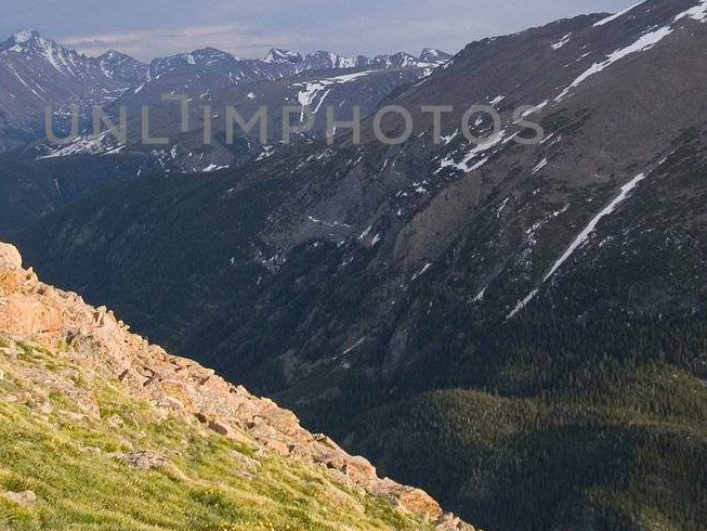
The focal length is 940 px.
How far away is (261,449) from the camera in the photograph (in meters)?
41.3

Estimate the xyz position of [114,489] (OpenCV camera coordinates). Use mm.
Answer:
(-7299, 6603, 29295)

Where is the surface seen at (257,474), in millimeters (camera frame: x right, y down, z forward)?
(-3783, 7740, 37286)

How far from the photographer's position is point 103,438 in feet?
112

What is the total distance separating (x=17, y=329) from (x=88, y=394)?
6345mm

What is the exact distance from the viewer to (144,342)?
5297 centimetres

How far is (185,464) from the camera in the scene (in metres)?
35.2

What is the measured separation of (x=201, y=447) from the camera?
38.2 m

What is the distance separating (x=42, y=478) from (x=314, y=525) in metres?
8.63

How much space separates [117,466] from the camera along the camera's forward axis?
31.9 metres

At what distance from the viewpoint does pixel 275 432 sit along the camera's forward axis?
46.7 m

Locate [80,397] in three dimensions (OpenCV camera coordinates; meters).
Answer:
(-10.96, 5.11, 38.05)

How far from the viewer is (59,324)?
44867 millimetres

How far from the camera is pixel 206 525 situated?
27921 millimetres

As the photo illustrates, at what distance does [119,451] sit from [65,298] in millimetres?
19842
